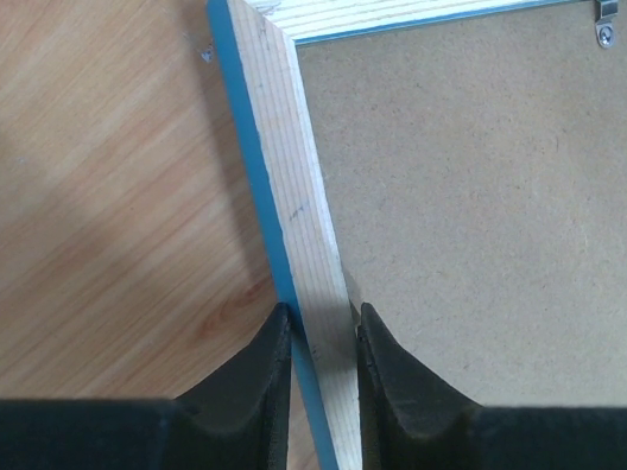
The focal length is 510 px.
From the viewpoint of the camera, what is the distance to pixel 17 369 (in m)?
0.129

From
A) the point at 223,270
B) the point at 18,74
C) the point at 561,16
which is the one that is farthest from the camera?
the point at 561,16

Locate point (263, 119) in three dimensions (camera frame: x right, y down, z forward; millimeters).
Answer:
(-13, -30, 133)

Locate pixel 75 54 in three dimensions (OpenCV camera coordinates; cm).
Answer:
(-5.6, -4.3, 12.4)

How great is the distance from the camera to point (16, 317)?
0.127m

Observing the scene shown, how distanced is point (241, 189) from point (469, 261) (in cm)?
7.7

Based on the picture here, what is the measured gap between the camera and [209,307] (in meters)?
0.145

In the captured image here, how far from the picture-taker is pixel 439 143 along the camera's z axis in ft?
0.516

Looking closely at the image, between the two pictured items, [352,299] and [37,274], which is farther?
[352,299]

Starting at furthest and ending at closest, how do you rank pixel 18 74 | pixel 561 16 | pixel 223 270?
pixel 561 16, pixel 223 270, pixel 18 74

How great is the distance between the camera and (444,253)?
162 mm

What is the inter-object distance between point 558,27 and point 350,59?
7.5cm

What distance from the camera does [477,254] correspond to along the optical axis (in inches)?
6.55

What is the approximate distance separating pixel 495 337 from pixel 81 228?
133mm

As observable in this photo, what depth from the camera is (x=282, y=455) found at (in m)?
0.116

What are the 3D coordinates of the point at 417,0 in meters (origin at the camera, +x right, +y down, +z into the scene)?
(0.029, -0.066, 0.144)

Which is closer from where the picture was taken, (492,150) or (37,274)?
(37,274)

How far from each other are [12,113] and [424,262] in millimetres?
118

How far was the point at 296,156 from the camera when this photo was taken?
0.448 ft

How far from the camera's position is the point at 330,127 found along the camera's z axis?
5.74 inches

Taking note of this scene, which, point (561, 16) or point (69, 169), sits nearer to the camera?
point (69, 169)

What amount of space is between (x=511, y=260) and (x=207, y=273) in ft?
0.329

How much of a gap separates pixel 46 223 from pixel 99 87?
3.6 cm
